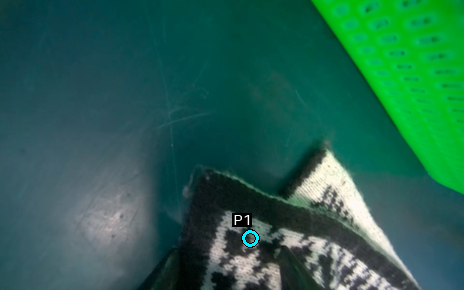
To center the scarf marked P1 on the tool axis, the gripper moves 0.011 m right and 0.007 m up.
